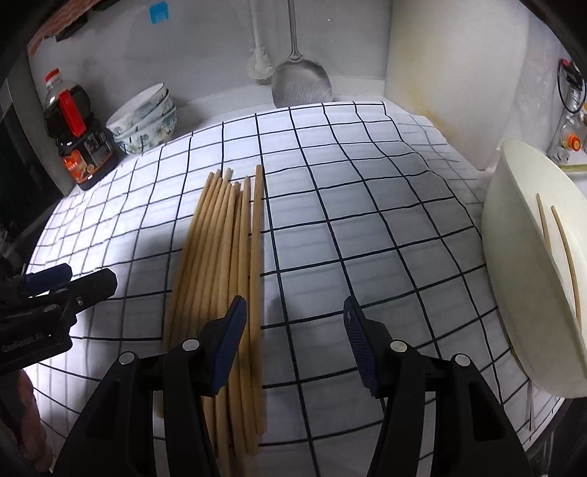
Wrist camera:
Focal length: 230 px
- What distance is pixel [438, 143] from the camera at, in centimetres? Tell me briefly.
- Somewhere near 25.2 centimetres.
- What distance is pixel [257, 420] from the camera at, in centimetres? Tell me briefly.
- Somewhere near 10.5 centimetres.
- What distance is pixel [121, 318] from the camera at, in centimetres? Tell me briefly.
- Somewhere near 14.6 centimetres.
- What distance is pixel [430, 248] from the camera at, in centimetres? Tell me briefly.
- Somewhere near 16.2 centimetres.
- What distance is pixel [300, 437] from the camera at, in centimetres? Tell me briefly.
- Somewhere near 9.9 centimetres.
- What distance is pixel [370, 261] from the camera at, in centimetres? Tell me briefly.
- Somewhere near 16.2 centimetres.
